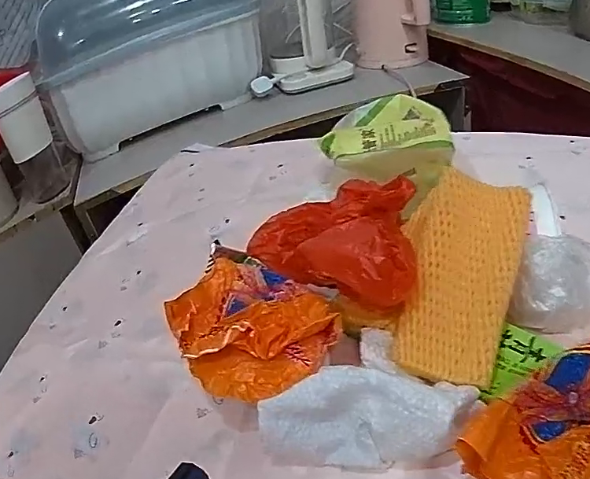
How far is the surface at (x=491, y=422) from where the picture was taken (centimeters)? Estimated at 18.8 centimeters.
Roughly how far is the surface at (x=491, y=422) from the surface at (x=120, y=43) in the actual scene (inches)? Approximately 30.9 inches.
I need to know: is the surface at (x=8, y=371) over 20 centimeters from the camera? Yes.
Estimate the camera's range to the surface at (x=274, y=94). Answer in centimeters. 86.8 centimeters, roughly.
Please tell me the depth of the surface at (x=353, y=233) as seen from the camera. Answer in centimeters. Around 26.3 centimeters.
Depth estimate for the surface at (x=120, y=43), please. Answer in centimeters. Its depth is about 73.3 centimeters.
